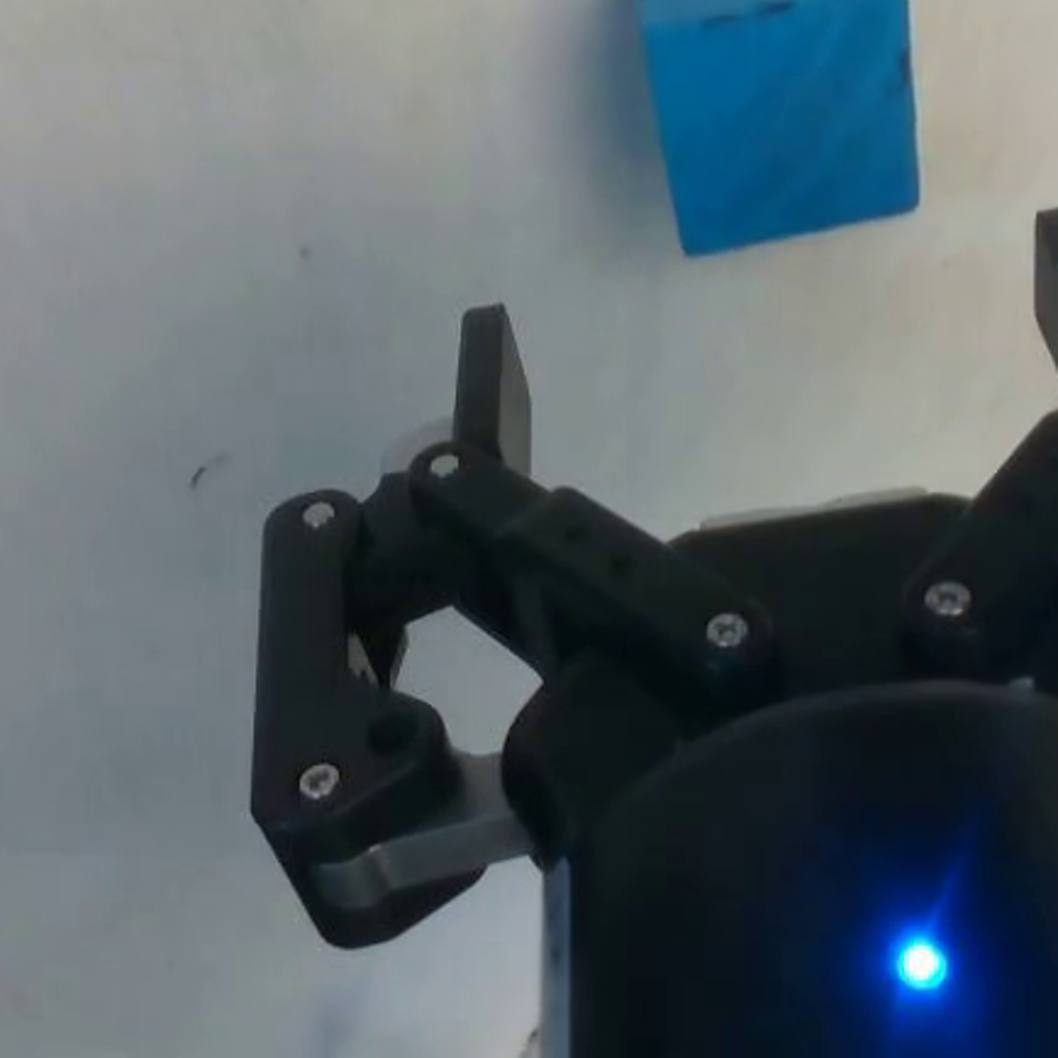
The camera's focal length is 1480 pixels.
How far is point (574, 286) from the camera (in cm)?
36.2
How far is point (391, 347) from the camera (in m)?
0.37
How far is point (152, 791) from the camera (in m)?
0.47
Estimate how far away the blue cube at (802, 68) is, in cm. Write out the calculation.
Actual span ≈ 4.9 cm
Endpoints: (652, 98), (910, 47)
Apparent span = sqrt((910 - 652)^2 + (98 - 47)^2) = 263 px
Depth = focal length * actual span / apparent span = 1480 * 4.9 / 263 = 27.6 cm
